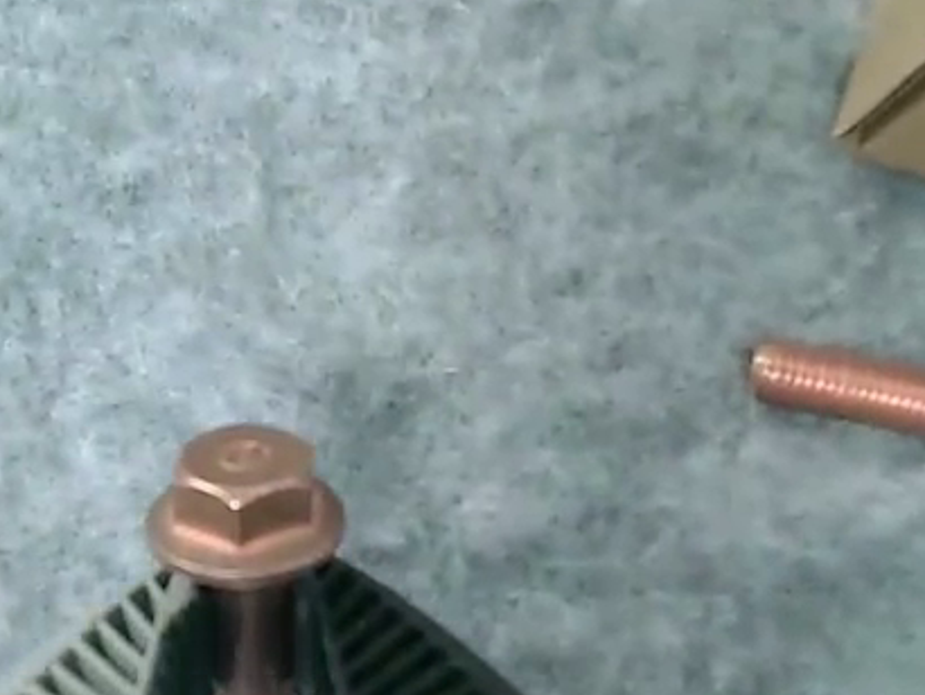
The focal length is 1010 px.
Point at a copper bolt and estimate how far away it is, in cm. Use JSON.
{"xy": [249, 517], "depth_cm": 11.5}
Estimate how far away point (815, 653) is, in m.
0.164
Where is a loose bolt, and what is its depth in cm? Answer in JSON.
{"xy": [899, 398], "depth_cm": 16.2}
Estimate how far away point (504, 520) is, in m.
0.165
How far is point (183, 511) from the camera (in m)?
0.119
